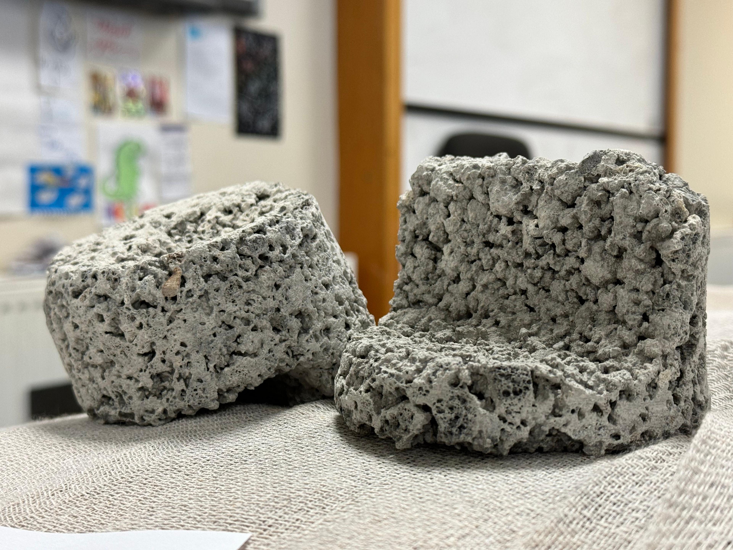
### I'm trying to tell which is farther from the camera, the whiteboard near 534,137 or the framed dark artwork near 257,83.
The whiteboard is further away.

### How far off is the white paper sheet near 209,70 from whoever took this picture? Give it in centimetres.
The depth is 339.8 centimetres.

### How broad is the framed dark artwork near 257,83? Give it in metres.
The framed dark artwork near 257,83: about 0.128 metres.

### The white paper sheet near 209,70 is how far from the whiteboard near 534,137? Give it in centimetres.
My estimate is 136.5 centimetres.

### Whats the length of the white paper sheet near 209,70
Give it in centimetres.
Around 29.6 centimetres long.

